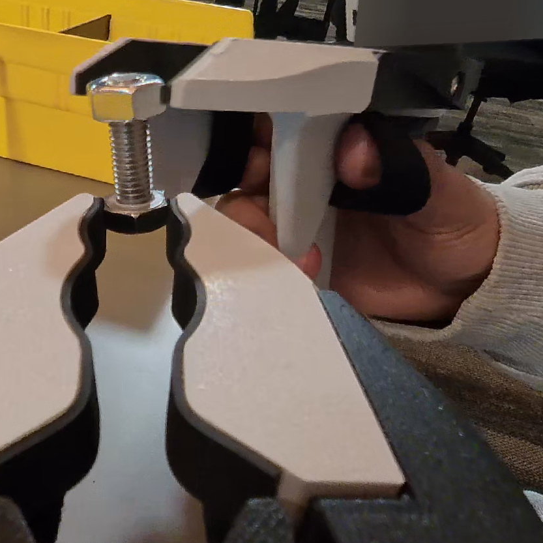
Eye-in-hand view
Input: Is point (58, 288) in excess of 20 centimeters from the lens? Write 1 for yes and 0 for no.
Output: 0
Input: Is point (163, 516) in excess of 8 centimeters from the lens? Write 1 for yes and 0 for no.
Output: 1
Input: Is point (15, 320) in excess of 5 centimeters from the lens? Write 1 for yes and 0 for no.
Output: 1
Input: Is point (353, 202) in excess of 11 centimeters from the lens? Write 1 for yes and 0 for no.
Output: 1
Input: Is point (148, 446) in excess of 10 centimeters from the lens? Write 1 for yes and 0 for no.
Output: 1
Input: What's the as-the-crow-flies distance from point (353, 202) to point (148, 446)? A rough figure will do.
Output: Around 5 inches.
